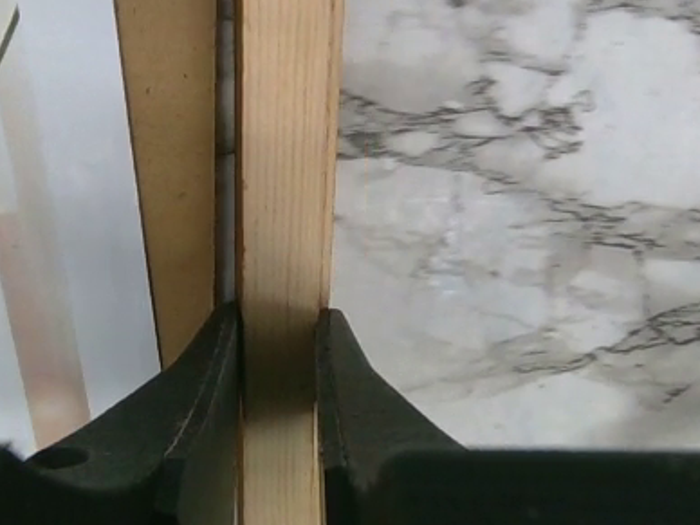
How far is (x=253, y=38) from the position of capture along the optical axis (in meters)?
0.11

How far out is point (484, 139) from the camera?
15.0 cm

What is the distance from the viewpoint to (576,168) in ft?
0.52

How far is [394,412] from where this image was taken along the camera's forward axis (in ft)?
0.30

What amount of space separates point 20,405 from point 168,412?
0.07 metres

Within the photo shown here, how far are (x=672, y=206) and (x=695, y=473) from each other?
14.6 centimetres

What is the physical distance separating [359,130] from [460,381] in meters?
0.07

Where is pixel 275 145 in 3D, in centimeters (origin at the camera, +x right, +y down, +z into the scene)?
(-1.3, -2.0, 12.2)

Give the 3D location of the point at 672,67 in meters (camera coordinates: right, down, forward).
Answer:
(0.068, -0.042, 0.152)

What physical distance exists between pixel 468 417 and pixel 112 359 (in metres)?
0.09

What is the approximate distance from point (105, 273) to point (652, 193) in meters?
0.12

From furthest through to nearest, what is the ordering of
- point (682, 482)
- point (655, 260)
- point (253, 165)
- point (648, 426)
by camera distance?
point (648, 426), point (655, 260), point (253, 165), point (682, 482)

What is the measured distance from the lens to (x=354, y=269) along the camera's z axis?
0.16 meters

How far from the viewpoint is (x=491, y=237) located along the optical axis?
0.525 feet

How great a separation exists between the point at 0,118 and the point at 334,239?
0.228 feet

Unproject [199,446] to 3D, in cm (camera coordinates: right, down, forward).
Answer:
(-1.7, 2.1, 8.1)

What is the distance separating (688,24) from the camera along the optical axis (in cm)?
14.9

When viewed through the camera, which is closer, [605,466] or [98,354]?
[605,466]

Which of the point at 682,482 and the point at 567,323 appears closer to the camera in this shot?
the point at 682,482

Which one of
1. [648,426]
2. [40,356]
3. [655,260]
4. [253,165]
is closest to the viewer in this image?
[253,165]

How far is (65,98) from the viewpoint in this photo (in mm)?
125

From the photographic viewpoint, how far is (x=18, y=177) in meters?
0.13

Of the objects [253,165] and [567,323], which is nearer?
[253,165]
